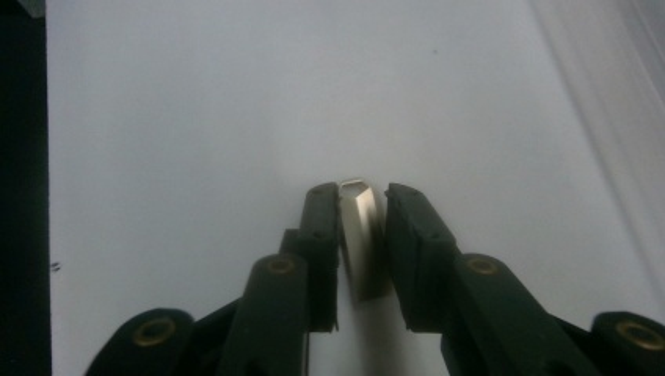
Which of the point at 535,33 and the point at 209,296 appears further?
the point at 535,33

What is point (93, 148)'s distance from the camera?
12.0 cm

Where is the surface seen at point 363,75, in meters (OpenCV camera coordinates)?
(0.012, -0.042, 0.128)

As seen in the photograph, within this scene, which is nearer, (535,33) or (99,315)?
(99,315)

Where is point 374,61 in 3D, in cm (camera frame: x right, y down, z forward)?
(1.6, -4.8, 13.0)

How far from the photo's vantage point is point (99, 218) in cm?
11.4

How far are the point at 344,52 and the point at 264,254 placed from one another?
0.265 ft

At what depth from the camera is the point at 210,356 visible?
0.060m

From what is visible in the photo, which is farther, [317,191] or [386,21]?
[386,21]

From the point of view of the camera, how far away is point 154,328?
0.056 meters

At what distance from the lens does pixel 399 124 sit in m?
0.124

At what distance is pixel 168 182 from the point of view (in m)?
0.117

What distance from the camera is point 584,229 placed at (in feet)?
0.379

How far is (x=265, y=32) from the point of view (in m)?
0.132

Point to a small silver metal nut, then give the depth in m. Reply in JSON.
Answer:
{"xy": [364, 238], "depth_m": 0.093}

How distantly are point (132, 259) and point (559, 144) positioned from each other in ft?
0.503

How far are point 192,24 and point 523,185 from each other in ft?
0.452

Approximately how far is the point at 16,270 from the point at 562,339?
14.9 cm
